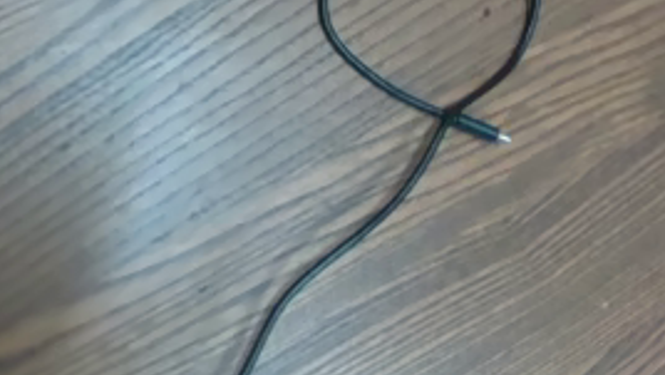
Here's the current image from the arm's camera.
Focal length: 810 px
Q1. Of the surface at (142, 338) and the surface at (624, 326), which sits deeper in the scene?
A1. The surface at (624, 326) is further away.

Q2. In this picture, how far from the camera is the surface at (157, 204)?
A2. Depth: 37.9 cm.

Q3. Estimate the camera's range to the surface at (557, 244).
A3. 43.9 cm.

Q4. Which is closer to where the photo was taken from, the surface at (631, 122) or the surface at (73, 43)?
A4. The surface at (73, 43) is nearer.

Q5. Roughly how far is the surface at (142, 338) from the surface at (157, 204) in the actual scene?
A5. Approximately 6.3 cm.

